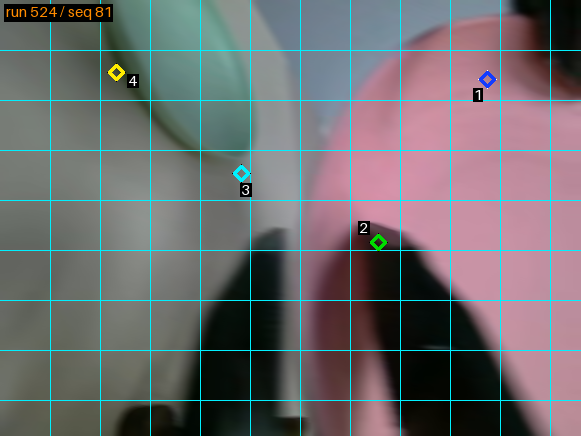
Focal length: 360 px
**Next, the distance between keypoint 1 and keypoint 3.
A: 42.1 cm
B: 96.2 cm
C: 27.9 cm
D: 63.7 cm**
C

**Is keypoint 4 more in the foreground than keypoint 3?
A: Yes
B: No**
A

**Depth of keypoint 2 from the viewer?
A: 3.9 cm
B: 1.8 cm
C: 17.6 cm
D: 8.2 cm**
D

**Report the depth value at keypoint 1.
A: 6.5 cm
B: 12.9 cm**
B

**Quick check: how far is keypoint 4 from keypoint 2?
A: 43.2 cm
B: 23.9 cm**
B

